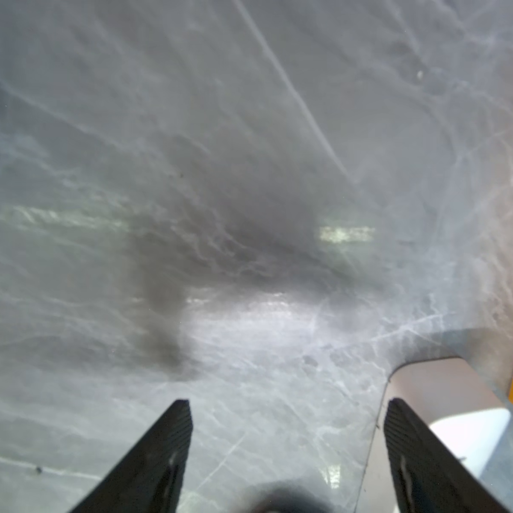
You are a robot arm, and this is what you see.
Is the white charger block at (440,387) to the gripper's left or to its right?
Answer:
I'd say right.
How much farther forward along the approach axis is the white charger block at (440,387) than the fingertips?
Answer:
Something like 1.8 centimeters.
